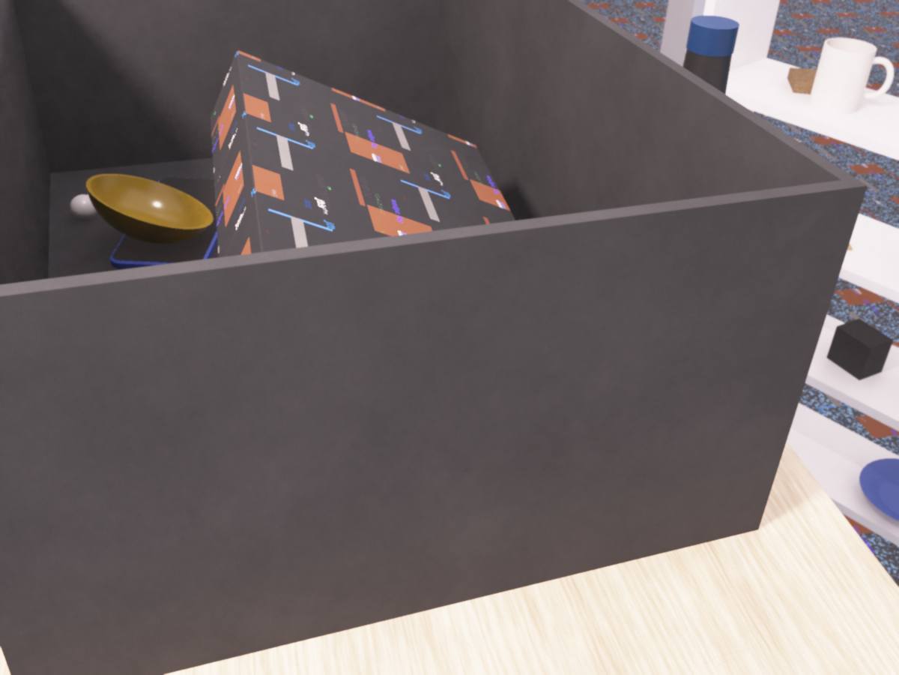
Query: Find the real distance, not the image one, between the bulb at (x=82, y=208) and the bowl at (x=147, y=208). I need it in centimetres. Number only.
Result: 5.7
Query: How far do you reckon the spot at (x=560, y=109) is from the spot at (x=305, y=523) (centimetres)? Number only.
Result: 40.0
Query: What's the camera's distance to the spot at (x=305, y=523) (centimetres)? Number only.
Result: 43.1
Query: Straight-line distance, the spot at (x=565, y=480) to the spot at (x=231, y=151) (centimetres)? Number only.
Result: 28.6
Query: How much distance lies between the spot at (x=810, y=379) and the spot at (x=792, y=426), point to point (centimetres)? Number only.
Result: 25.8
